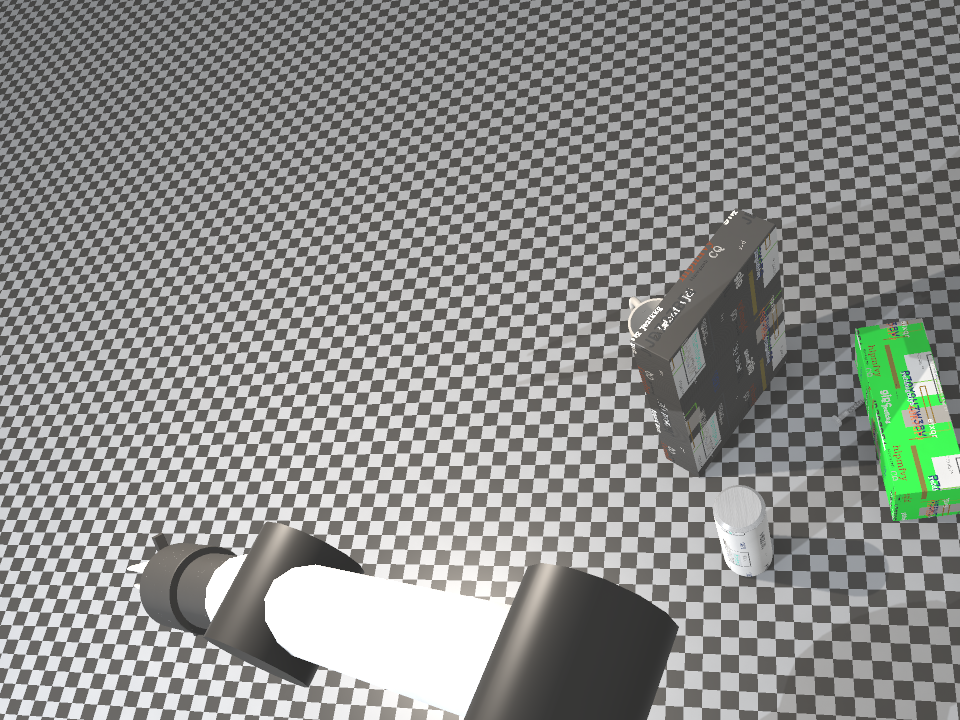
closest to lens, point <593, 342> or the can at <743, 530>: the can at <743, 530>
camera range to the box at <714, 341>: 109.1 centimeters
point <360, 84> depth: 180.3 centimeters
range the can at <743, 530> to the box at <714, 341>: 19.6 centimeters
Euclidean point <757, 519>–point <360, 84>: 109.5 centimeters
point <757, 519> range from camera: 105.7 centimeters
